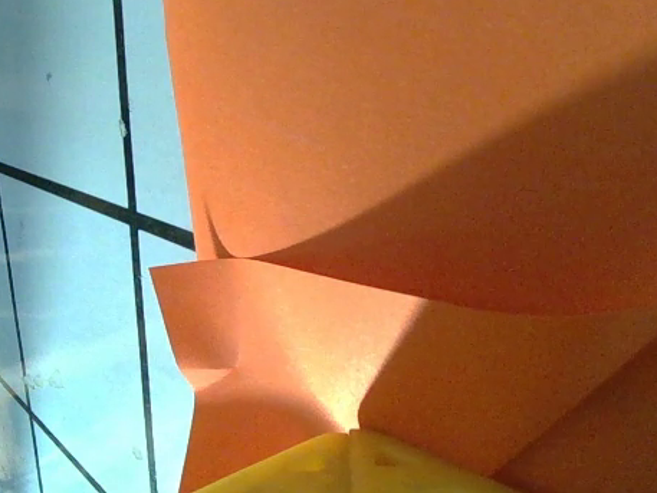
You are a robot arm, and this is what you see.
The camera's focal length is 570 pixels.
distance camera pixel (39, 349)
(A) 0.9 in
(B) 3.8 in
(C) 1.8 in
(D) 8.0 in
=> (D) 8.0 in
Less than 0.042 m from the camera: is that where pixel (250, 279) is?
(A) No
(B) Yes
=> (A) No
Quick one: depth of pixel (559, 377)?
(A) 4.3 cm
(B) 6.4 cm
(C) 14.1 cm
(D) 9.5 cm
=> (B) 6.4 cm
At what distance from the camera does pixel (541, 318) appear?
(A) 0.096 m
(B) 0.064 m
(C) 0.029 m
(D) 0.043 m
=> (B) 0.064 m
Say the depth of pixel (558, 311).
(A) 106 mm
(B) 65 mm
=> (B) 65 mm
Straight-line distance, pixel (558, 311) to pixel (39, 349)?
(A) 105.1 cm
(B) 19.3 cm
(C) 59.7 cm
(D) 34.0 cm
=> (B) 19.3 cm
